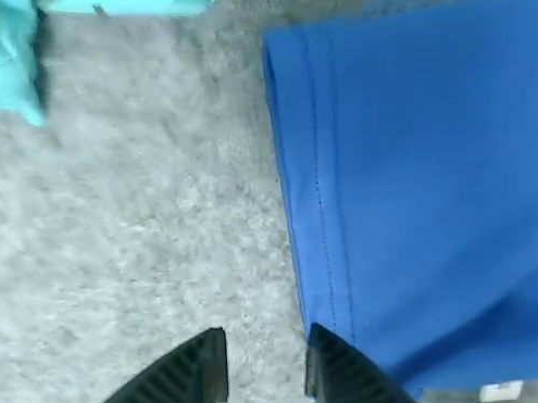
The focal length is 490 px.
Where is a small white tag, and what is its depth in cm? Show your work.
Pixel: (501, 391)
Opposite edges: (480, 394), (522, 389)
Size in pixels = sqrt((522 - 480)**2 + (394 - 389)**2) = 42 px
Physical size ~ 1.7 cm
Distance from the camera = focal length * physical size / size in pixels = 490 * 1.7 / 42 = 19.8 cm
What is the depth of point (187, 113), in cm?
16.8
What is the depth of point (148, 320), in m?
0.20
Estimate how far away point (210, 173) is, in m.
0.18
